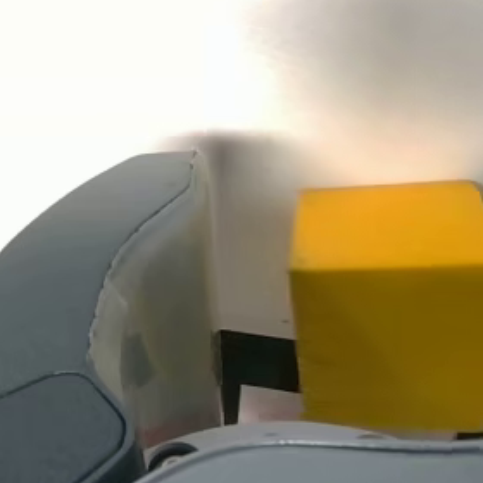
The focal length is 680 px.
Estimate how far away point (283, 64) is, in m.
0.152
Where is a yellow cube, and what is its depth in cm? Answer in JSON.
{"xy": [401, 266], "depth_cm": 12.5}
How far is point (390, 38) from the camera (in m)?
0.145
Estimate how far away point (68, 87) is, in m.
0.165
